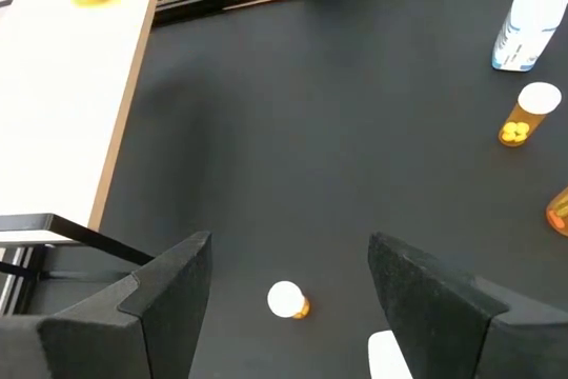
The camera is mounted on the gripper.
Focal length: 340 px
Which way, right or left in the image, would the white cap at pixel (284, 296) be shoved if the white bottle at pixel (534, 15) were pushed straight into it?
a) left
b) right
a)
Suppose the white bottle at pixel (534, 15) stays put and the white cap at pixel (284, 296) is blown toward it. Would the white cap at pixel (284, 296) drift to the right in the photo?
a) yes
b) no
a)
